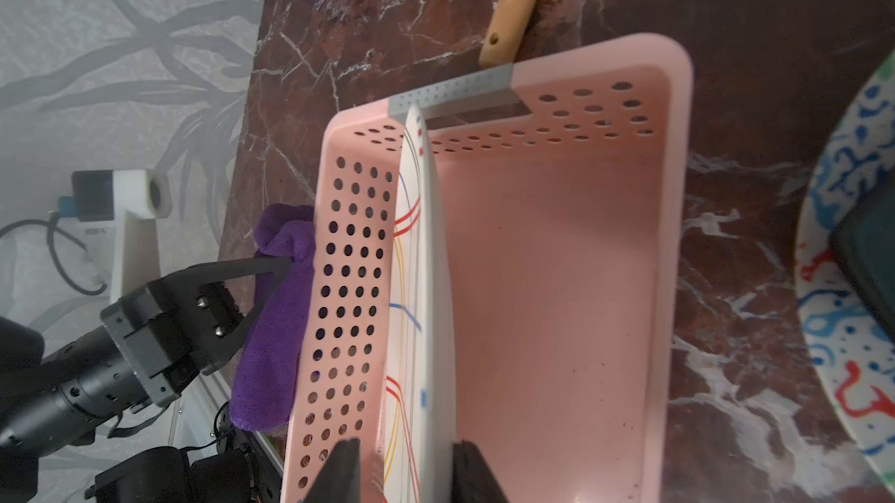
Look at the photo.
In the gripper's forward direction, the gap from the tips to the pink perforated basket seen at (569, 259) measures 13 centimeters.
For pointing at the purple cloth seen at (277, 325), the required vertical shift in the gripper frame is down.
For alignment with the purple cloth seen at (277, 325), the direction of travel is left.
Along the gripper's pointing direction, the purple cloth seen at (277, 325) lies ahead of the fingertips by 13 centimeters.
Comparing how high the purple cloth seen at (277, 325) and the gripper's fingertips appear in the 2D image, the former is higher.
